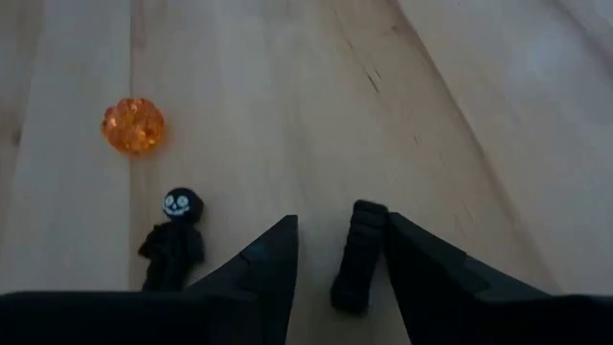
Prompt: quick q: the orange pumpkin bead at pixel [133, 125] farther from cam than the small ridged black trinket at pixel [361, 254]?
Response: yes

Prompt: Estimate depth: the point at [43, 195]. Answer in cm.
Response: approximately 12 cm

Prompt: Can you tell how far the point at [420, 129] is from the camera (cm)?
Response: approximately 13 cm

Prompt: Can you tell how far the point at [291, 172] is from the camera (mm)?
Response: approximately 121 mm

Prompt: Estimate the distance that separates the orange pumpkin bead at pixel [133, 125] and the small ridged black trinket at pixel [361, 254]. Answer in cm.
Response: approximately 10 cm

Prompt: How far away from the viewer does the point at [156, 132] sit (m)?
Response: approximately 0.12 m

